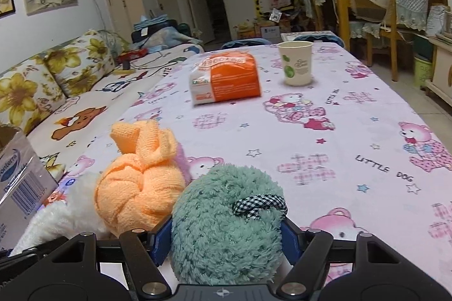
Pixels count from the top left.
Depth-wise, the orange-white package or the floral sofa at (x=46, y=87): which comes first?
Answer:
orange-white package
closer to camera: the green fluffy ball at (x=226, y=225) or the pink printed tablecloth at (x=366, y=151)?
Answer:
green fluffy ball
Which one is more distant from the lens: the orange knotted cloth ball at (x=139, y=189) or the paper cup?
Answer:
paper cup
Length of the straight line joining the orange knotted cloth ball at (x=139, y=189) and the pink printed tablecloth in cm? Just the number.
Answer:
21.5
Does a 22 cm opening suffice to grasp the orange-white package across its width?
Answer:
Yes.
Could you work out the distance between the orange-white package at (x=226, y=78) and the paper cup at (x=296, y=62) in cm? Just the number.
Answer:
12.2
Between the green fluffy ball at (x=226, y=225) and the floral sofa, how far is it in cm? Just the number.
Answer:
116.7
